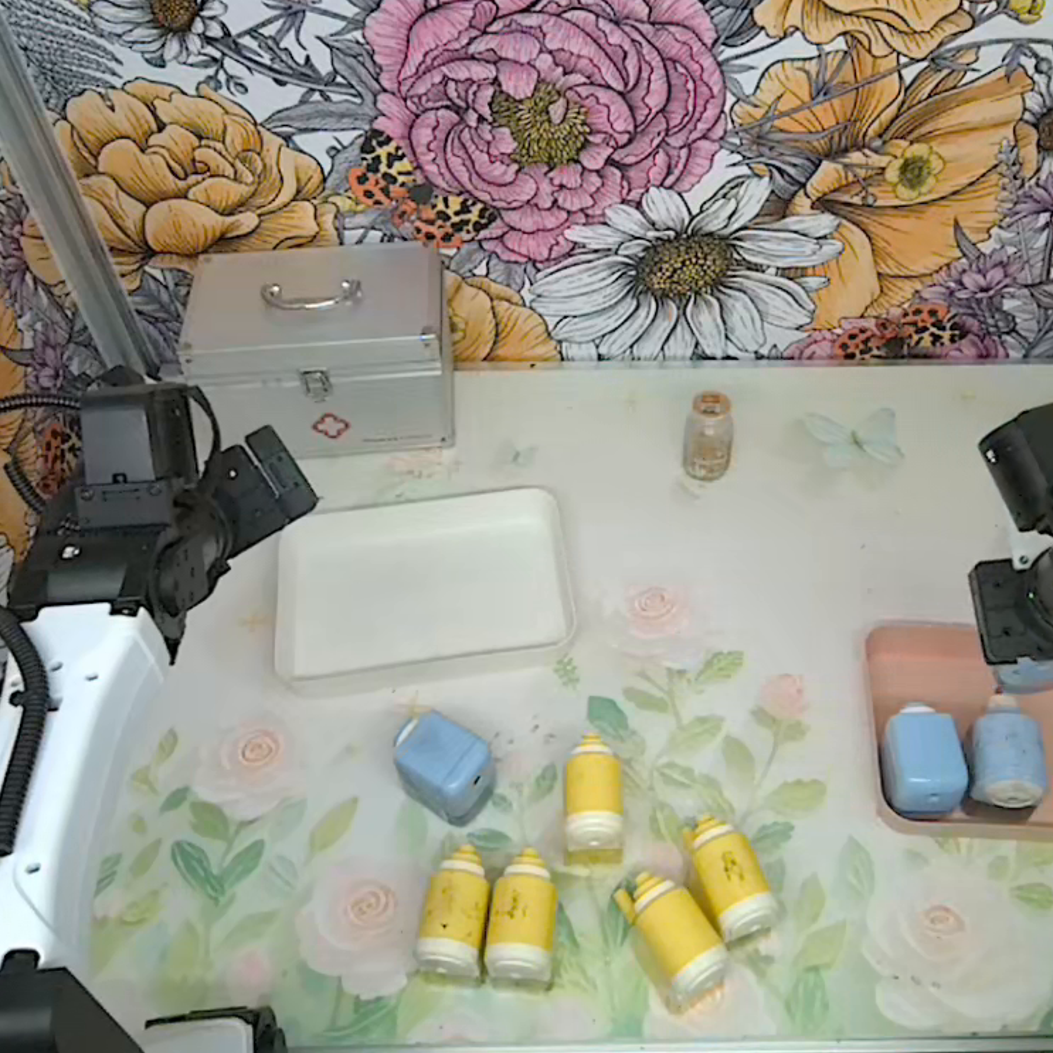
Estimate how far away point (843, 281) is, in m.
1.187
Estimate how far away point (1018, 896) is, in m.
0.865
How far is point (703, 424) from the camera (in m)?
1.083
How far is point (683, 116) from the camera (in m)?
1.036
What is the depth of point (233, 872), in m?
0.877
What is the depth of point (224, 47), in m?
0.979
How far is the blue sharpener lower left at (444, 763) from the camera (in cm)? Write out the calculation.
True size ~ 9.7 cm
Edge pixels: (396, 727), (492, 799)
Size in pixels = sqrt((492 - 396)**2 + (799 - 727)**2) = 120 px
Focal length ~ 1080 px
Distance from the camera = focal length * true size / size in pixels = 1080 * 9.7 / 120 = 87.3 cm
